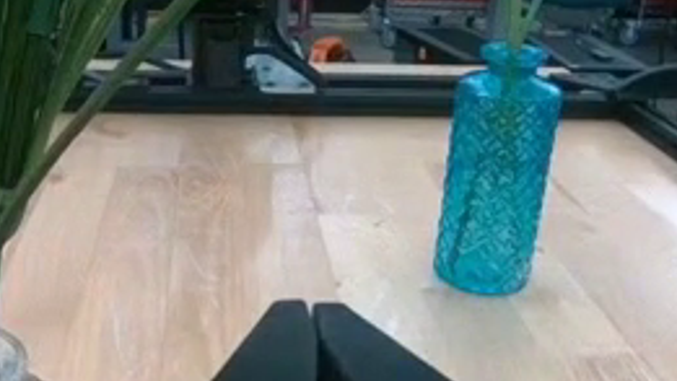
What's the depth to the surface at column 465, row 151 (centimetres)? approximately 46.2 centimetres
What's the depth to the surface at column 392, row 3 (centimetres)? approximately 463.6 centimetres
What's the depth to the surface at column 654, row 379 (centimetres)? approximately 41.8 centimetres
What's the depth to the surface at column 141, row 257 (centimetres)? approximately 48.7 centimetres
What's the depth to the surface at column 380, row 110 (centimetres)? approximately 76.7 centimetres
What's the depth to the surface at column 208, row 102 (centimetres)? approximately 74.1 centimetres
